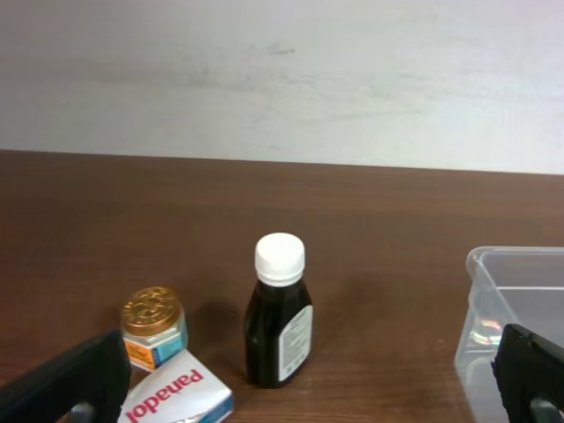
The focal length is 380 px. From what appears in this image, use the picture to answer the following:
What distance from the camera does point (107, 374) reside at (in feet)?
0.29

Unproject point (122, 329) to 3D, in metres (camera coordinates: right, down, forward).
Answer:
(-0.106, 0.079, 0.264)

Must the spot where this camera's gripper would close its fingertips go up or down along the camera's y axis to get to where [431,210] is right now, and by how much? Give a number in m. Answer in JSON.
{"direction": "up", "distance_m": 0.035}

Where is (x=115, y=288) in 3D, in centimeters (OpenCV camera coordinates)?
(-15.2, 7.1, 36.5)

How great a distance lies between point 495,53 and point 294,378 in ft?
1.71

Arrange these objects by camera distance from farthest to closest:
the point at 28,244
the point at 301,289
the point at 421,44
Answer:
the point at 421,44 → the point at 28,244 → the point at 301,289

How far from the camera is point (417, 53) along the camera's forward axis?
1.745 feet

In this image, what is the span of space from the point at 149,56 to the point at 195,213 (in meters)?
0.26

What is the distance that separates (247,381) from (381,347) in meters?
0.11

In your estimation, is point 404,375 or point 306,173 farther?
point 306,173

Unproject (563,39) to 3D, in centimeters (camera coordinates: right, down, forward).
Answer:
(40.0, -24.5, 50.4)

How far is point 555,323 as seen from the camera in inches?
10.82

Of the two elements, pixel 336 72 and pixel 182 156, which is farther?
pixel 182 156

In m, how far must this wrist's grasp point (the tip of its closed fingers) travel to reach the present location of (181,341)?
0.21

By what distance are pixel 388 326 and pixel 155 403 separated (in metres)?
0.19

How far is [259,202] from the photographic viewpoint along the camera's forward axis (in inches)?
20.00

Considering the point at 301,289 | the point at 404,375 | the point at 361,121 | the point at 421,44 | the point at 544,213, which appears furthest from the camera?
the point at 361,121

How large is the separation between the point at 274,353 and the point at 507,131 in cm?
53.5

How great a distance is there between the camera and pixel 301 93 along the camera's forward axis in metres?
0.57

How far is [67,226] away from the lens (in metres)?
0.46

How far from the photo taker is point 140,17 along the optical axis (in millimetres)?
544

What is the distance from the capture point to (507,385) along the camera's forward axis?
0.09m

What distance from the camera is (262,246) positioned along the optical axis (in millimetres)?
233

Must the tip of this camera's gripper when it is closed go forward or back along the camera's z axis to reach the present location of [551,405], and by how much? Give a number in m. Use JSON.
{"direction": "back", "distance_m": 0.023}

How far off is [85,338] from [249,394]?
14.3cm

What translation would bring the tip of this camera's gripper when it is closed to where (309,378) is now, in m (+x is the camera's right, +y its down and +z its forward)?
(0.013, 0.089, 0.184)
